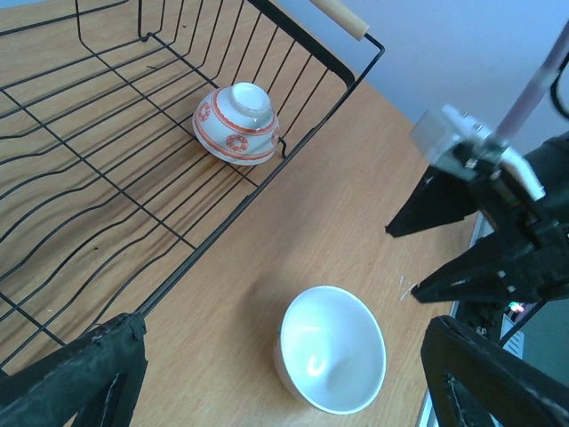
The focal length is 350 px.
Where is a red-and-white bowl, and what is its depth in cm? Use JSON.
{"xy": [234, 120], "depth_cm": 40.2}
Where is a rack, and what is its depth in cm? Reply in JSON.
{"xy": [116, 200], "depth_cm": 36.8}
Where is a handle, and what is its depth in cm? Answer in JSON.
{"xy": [354, 22], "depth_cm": 37.2}
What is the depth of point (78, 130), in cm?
38.8
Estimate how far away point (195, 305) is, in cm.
35.0
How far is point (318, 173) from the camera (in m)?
0.523
